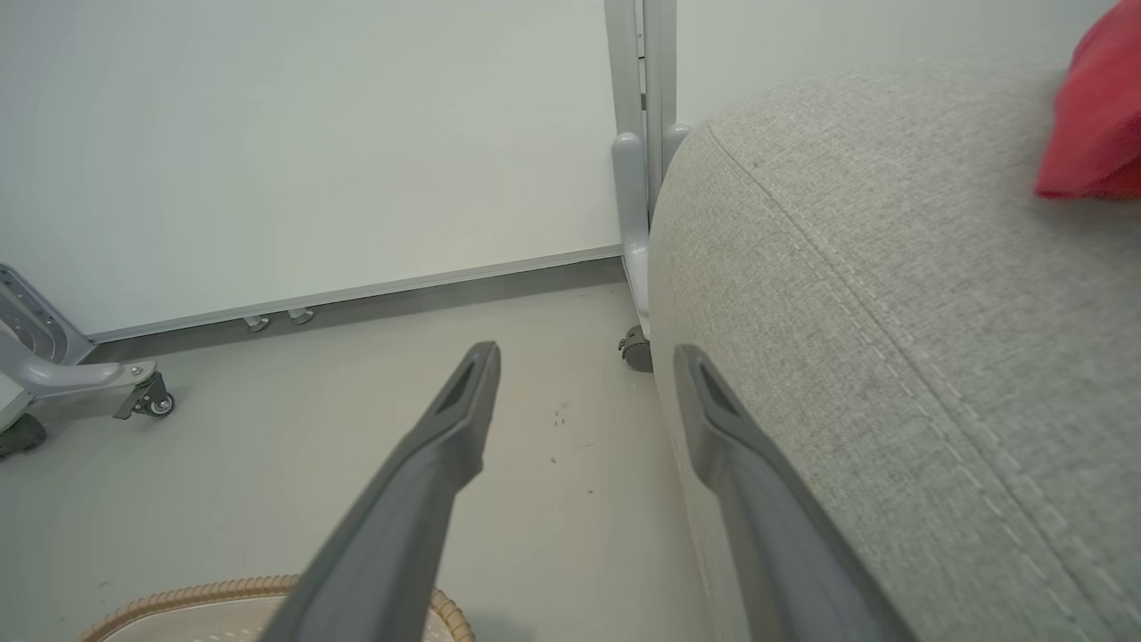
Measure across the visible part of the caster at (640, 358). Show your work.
True size ≈ 5.7 cm
Opposite edges: (626, 334), (649, 372)
Size in pixels = √((649 − 626)² + (372 − 334)²) = 44 px
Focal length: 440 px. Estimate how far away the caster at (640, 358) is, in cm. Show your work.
Distance = focal length × true size ÷ size in pixels = 440 × 5.7 ÷ 44 = 57.0 cm
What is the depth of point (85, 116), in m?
0.50
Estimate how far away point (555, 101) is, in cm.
52.6
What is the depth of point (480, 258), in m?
0.66
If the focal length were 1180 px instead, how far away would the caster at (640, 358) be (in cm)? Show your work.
Distance = focal length × true size ÷ size in pixels = 1180 × 5.7 ÷ 44 = 152.9 cm
